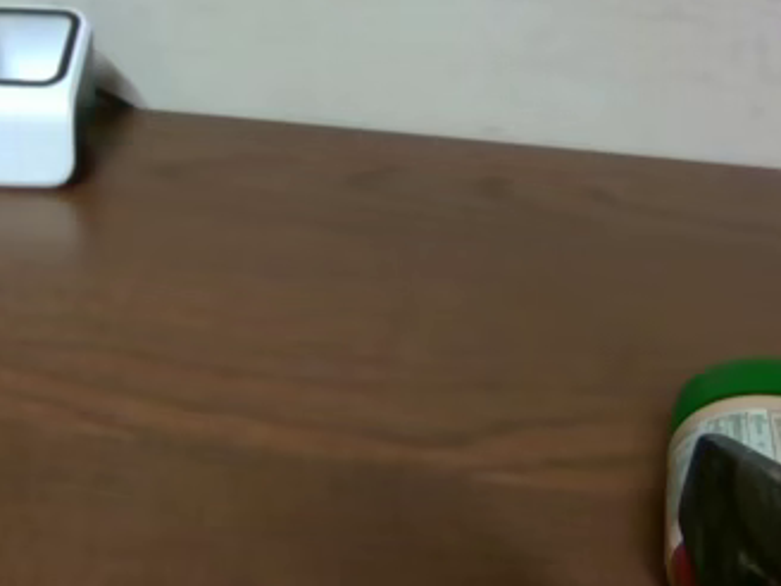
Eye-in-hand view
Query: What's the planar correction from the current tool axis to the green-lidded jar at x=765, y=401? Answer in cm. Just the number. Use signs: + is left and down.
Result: -17.0, 9.6
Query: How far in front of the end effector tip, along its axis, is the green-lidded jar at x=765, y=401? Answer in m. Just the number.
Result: 0.149
